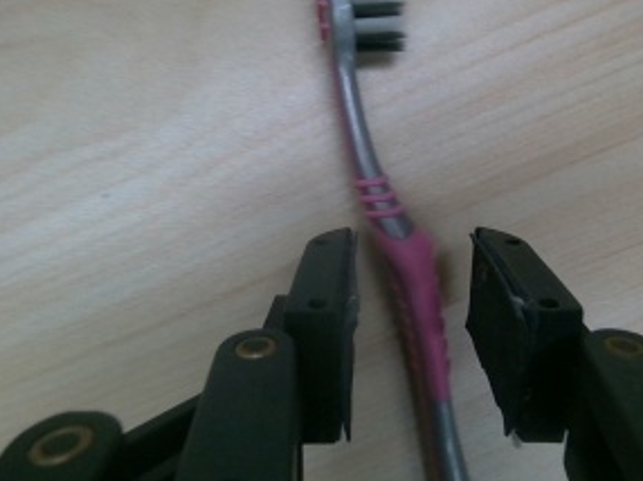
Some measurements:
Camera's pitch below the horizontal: 84 deg
